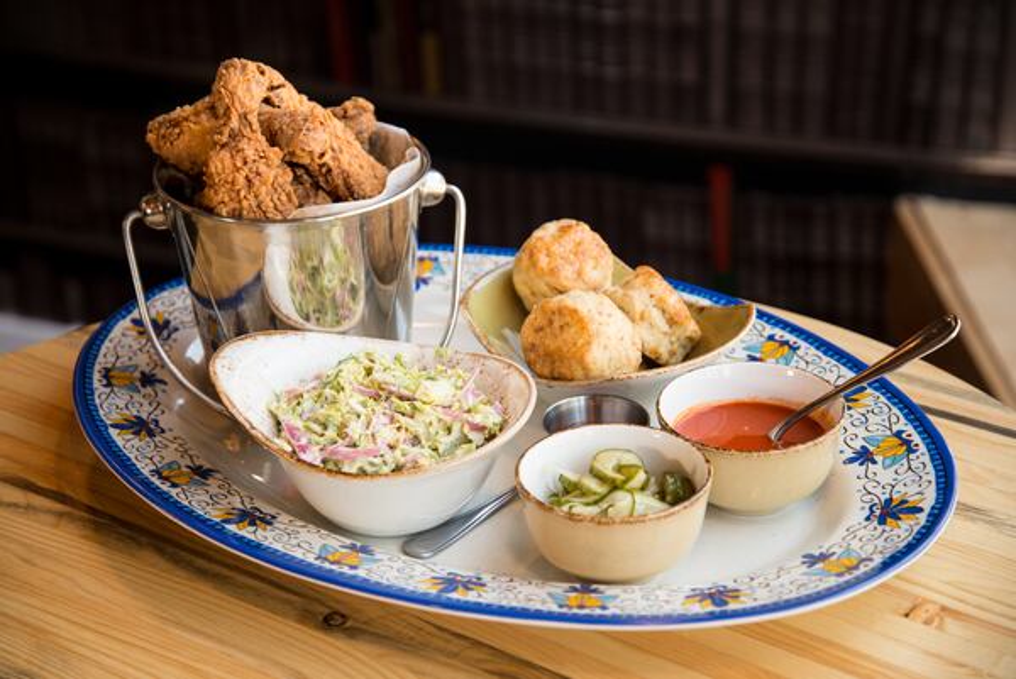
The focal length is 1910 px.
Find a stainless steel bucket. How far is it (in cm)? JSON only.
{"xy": [297, 266], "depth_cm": 104.2}
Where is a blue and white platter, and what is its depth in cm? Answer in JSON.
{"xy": [502, 552], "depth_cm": 97.6}
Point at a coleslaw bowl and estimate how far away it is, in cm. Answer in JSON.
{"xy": [366, 493], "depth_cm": 94.8}
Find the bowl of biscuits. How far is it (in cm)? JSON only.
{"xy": [595, 317], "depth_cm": 105.6}
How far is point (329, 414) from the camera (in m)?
0.977
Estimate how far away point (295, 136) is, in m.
1.051
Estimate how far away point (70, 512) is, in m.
1.030
